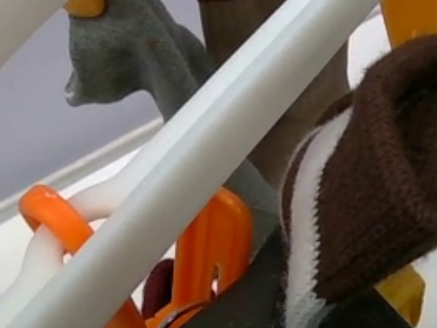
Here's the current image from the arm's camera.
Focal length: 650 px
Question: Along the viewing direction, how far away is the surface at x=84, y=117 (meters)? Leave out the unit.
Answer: 0.645

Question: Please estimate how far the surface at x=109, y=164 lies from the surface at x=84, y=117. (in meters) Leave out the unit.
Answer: 0.050

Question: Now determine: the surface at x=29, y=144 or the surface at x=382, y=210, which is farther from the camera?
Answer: surface at x=29, y=144

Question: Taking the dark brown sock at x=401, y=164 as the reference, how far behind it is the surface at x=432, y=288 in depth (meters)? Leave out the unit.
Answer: 0.418

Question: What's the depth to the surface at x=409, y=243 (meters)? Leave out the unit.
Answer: 0.073

